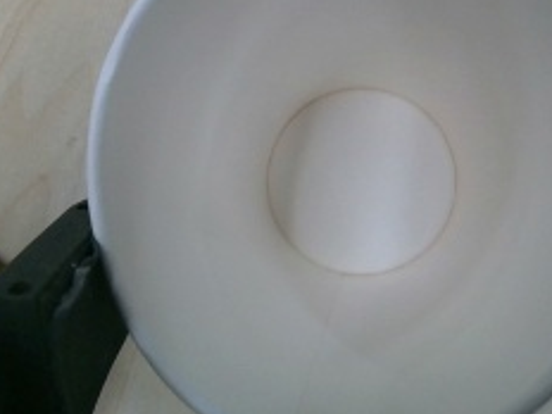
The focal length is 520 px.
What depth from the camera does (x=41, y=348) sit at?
6.6 cm

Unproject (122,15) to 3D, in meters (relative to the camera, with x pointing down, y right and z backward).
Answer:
(-0.068, -0.055, -0.181)

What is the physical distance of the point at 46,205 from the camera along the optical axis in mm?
172

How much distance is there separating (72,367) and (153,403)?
100mm

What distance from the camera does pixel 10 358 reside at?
66 millimetres

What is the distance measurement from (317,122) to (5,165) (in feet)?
0.36

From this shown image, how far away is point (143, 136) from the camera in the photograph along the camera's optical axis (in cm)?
8.7

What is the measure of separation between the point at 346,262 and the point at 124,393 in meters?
0.08

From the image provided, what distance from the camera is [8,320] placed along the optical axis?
6.5cm

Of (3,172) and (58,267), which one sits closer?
(58,267)

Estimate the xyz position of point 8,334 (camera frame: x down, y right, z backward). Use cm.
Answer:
(1.6, -3.4, -6.6)

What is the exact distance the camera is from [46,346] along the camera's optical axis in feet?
0.22

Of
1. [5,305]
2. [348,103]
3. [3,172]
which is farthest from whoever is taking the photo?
[3,172]

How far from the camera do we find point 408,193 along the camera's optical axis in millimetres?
133

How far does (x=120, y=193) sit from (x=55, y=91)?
114 millimetres

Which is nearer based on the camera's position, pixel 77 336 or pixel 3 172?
pixel 77 336

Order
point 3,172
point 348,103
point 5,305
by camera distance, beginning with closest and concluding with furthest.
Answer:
point 5,305 < point 348,103 < point 3,172

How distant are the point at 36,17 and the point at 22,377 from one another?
15.6 cm

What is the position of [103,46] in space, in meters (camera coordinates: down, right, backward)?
(-0.057, -0.061, -0.180)

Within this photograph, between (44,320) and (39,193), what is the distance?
120 millimetres

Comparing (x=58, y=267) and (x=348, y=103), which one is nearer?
(x=58, y=267)

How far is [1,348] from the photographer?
0.07m

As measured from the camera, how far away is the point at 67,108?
6.97 inches
